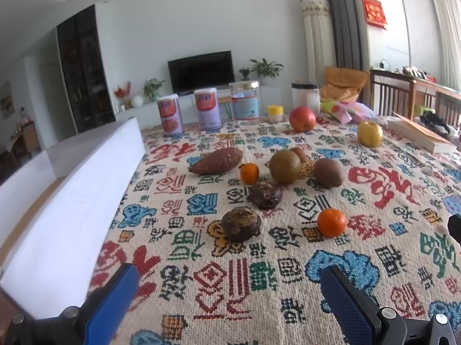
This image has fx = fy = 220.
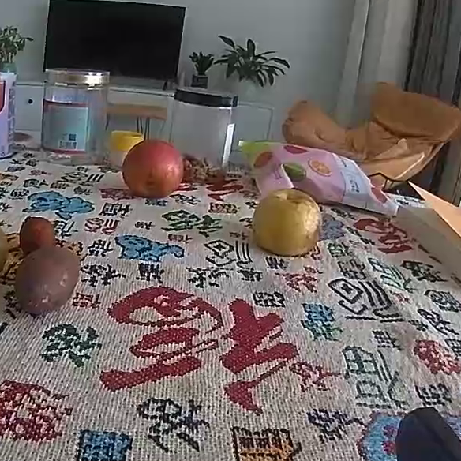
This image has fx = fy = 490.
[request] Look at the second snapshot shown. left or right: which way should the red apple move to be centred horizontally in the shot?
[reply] right
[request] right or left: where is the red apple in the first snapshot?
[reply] right
